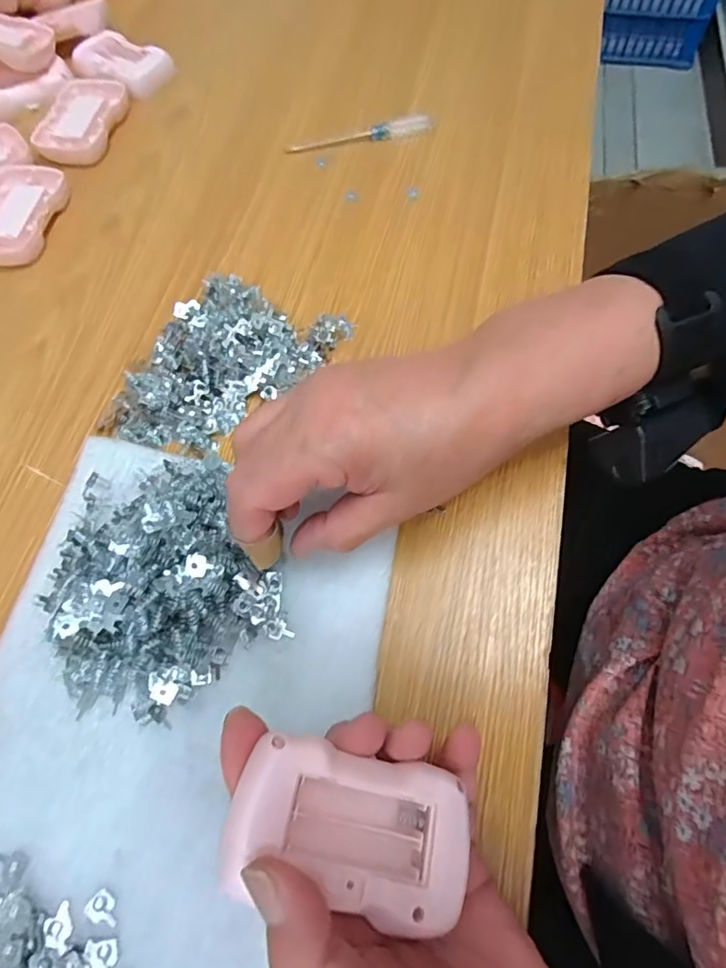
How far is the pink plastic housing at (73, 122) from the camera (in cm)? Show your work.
Edge pixels: (107, 79), (57, 164)
Physical span: about 8.1 cm
Span in the image = sqrt((107 - 57)^2 + (164 - 79)^2) = 99 px
Focal length: about 530 px
Depth = focal length * physical span / span in the image = 530 * 8.1 / 99 = 43.4 cm
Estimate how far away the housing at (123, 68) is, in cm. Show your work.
Edge pixels: (76, 45), (168, 81)
Physical span: about 8.6 cm
Span in the image = sqrt((168 - 76)^2 + (81 - 45)^2) = 99 px
Depth = focal length * physical span / span in the image = 530 * 8.6 / 99 = 46.0 cm
